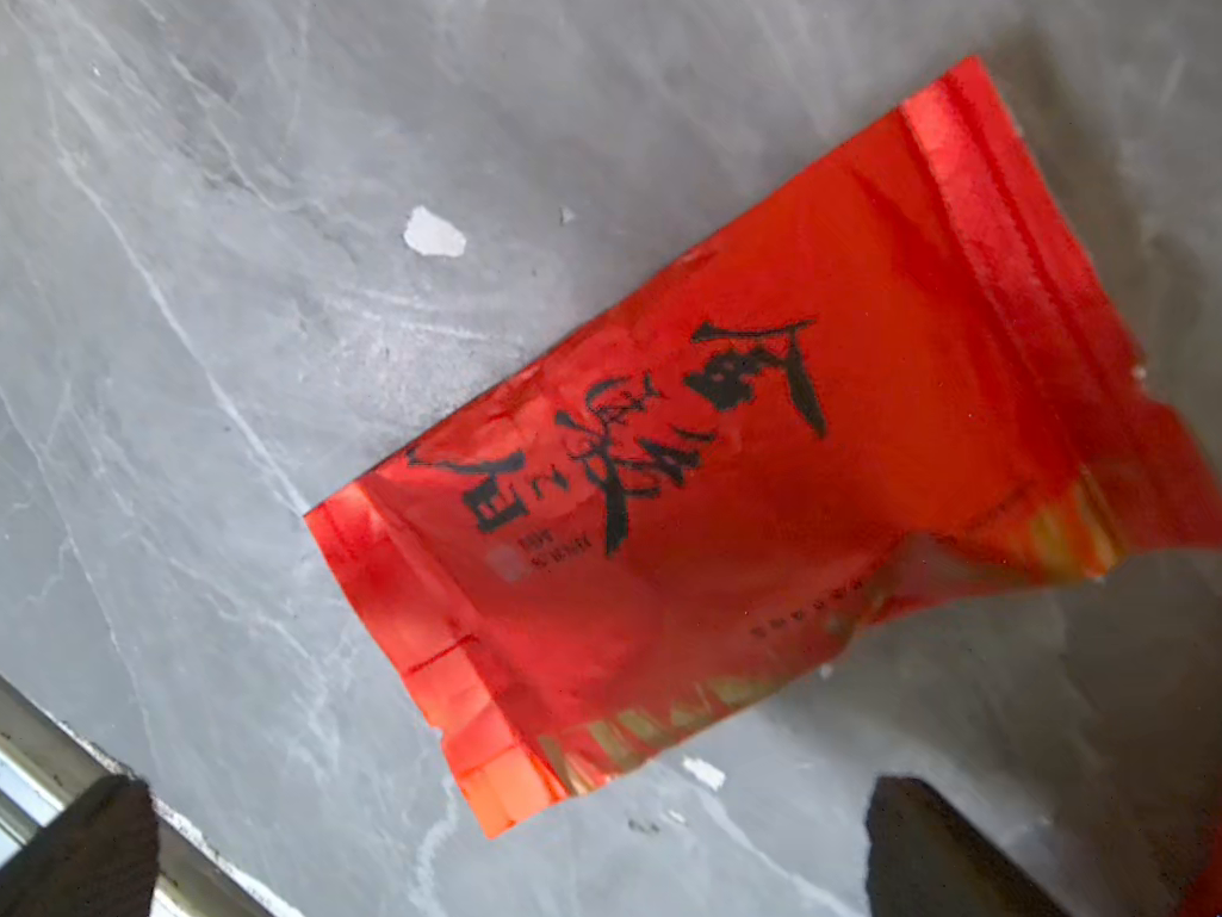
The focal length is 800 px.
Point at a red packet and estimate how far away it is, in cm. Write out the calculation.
Position in the image: (848, 429)
Edges: (410, 690), (1106, 299)
Size in the image = √((1106 - 410)² + (690 - 299)²) = 798 px
Actual size ≈ 11.0 cm
Distance = focal length · actual size / size in the image = 800 · 11.0 / 798 = 11.0 cm
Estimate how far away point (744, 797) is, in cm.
12.5
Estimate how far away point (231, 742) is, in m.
0.162
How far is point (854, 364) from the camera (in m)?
0.103
